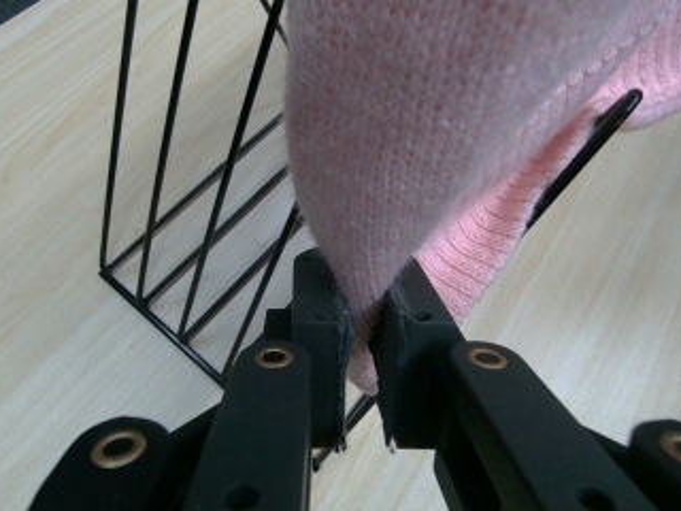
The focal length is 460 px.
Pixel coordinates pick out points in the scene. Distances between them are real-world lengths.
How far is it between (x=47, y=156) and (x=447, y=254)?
0.926ft

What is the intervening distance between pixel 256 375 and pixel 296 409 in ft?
0.033

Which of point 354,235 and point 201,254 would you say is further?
point 201,254

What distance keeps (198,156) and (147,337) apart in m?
0.125

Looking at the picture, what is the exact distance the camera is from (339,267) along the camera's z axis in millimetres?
91

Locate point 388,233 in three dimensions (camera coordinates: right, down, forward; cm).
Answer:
(0.8, -0.4, 8.3)

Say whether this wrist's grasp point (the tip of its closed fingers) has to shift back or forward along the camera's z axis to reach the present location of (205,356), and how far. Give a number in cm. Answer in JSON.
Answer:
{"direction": "forward", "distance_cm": 13.4}

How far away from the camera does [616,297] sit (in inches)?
11.53

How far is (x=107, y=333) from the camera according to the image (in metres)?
0.247

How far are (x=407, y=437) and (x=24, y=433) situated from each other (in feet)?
0.744

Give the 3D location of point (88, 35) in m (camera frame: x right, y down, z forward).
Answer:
(-0.193, -0.169, 0.339)

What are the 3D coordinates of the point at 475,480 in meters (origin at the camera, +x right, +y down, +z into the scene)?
(0.019, 0.032, 0.067)

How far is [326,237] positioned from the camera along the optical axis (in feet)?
0.290

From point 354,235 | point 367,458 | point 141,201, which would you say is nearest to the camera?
point 354,235

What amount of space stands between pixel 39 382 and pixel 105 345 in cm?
3.7

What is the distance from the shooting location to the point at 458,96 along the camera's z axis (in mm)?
64

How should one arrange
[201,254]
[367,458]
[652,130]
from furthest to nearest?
1. [652,130]
2. [367,458]
3. [201,254]

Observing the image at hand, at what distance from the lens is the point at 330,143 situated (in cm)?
7.5

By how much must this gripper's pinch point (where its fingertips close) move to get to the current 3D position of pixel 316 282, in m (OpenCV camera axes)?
(-0.007, -0.002, -0.019)

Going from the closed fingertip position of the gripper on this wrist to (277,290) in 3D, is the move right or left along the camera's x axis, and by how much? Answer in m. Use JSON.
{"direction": "left", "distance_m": 0.039}

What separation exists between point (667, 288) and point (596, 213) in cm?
6.1

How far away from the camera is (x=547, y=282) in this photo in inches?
11.47

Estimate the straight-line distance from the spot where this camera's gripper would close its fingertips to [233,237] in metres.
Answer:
0.181

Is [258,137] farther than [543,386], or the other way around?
[258,137]

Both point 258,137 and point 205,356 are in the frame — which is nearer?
point 205,356

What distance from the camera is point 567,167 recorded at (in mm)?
135

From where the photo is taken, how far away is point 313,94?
71 millimetres
